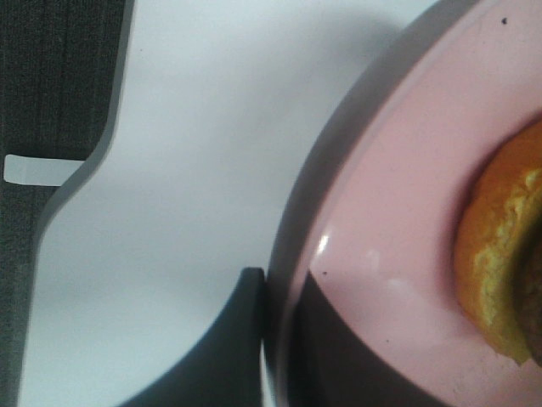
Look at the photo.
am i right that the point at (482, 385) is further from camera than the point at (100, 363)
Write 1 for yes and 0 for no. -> 0
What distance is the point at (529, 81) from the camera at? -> 116 millimeters
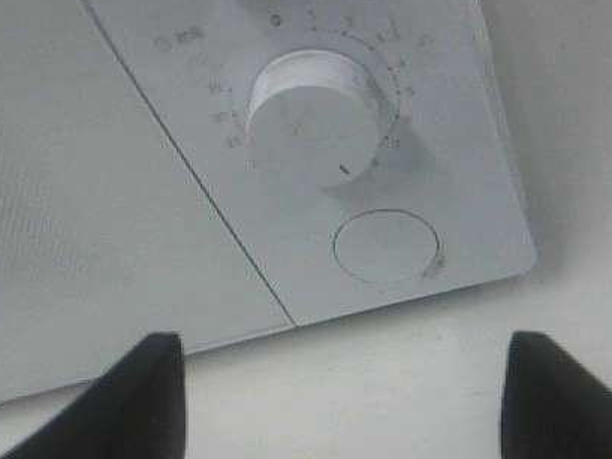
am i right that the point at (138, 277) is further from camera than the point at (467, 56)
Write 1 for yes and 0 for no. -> 1
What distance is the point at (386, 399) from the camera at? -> 268 millimeters
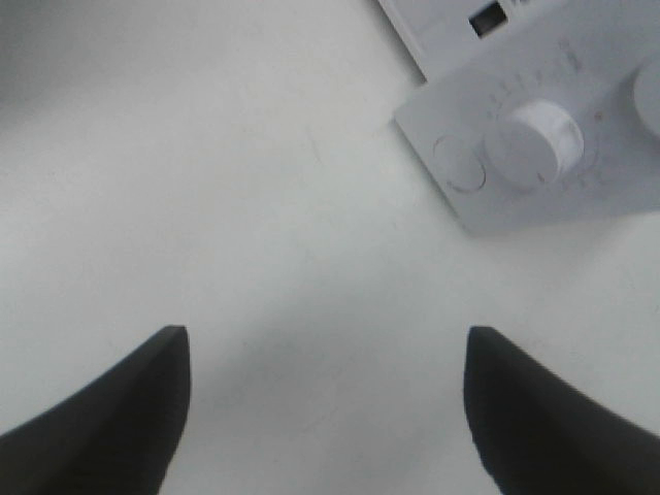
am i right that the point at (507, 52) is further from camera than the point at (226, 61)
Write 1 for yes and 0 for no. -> 0
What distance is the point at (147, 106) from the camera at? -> 276 millimeters
